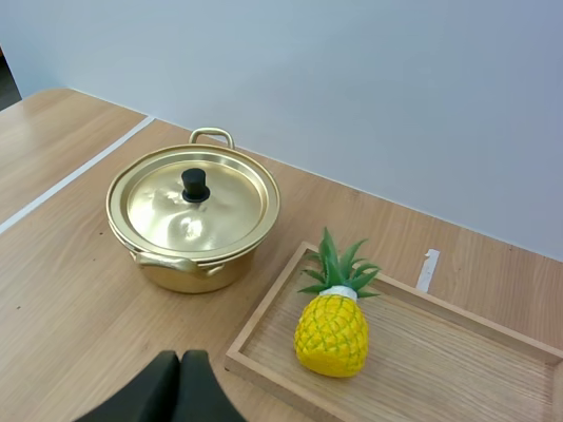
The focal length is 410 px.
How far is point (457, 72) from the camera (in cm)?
39.2
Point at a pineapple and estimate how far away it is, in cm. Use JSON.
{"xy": [332, 331], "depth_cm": 31.5}
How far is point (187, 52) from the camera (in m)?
0.535
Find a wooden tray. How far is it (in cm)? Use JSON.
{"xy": [453, 398], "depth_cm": 34.0}
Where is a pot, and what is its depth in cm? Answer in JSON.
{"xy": [191, 210], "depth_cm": 38.6}
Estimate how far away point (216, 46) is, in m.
0.508
